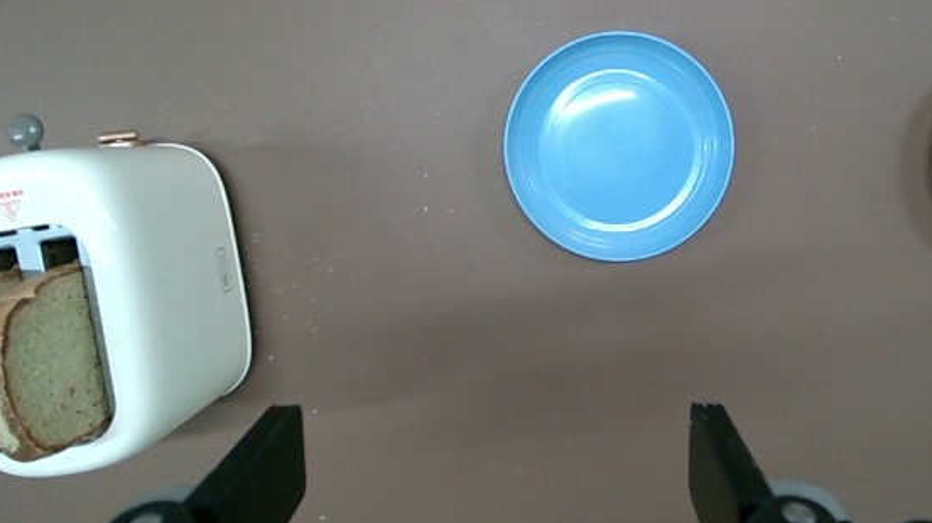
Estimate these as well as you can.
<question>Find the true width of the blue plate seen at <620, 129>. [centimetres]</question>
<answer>19.9</answer>
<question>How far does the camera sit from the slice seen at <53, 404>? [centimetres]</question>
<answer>39.9</answer>
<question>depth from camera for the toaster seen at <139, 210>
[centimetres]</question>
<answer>46.5</answer>
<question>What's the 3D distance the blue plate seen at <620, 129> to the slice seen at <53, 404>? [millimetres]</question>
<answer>451</answer>
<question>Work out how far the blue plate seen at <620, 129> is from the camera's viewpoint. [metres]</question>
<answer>0.581</answer>
